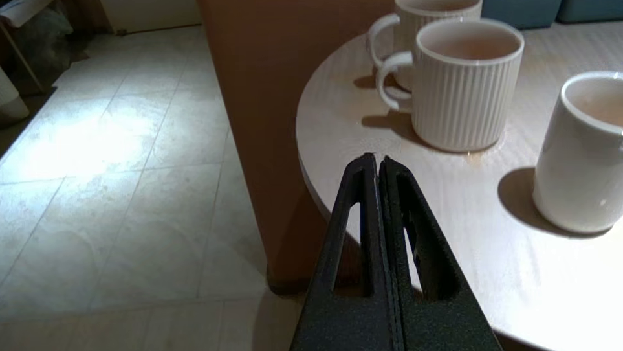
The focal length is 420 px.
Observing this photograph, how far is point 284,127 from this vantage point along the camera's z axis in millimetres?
837

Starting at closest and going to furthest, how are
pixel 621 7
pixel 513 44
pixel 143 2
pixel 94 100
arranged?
1. pixel 513 44
2. pixel 621 7
3. pixel 94 100
4. pixel 143 2

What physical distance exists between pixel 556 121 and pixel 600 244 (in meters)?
0.10

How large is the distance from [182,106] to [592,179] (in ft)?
6.21

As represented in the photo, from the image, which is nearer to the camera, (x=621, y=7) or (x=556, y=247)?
(x=556, y=247)

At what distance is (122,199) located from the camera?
152.3 centimetres

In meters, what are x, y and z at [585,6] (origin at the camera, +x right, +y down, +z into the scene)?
(0.388, -0.239, 0.575)

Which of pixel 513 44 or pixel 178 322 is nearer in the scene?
pixel 513 44

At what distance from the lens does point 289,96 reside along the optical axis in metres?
0.79

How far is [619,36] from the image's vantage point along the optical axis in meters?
0.56

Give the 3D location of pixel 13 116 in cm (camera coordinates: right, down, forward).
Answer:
(-134.1, -26.2, 197.9)

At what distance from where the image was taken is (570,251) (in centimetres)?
30.2

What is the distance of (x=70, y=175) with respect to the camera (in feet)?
5.48

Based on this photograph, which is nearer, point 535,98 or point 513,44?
point 513,44

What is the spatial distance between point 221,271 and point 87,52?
2.00 meters

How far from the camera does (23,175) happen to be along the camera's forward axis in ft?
5.60

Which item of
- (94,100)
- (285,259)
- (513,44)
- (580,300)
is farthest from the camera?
(94,100)

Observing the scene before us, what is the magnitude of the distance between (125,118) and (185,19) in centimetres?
99.4

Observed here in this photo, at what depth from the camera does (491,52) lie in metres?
0.41

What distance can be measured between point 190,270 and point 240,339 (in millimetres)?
289

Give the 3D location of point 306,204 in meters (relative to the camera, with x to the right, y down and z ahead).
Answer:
(-0.011, 0.067, 0.978)

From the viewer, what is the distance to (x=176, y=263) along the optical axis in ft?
4.16

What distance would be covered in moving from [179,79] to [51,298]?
126.0 centimetres
